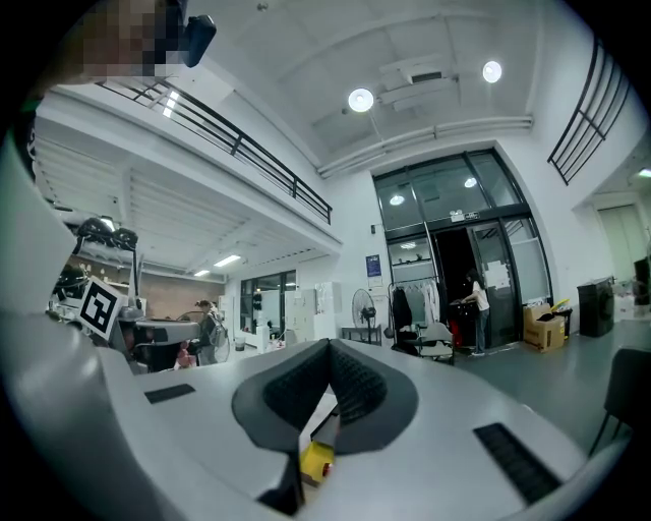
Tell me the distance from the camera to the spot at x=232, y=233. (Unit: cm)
272 cm
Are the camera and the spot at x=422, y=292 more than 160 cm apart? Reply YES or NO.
YES
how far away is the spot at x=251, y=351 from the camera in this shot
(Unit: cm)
409 cm
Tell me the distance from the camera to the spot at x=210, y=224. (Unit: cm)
243 cm
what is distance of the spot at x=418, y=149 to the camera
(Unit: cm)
316 cm
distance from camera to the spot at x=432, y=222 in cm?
300 cm
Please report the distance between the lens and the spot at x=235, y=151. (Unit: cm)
174 cm
